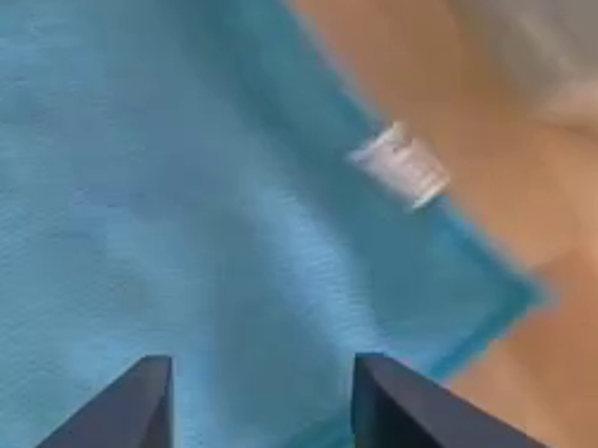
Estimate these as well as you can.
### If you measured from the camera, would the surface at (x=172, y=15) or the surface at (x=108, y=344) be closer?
The surface at (x=108, y=344), I think.

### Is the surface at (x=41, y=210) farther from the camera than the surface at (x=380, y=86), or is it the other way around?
It's the surface at (x=380, y=86).

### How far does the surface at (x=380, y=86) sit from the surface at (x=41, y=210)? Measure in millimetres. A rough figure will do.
roughly 104 mm

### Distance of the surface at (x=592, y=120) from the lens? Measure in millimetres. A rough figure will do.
I'd estimate 237 mm.

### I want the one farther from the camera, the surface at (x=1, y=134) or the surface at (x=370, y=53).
The farther one is the surface at (x=370, y=53).

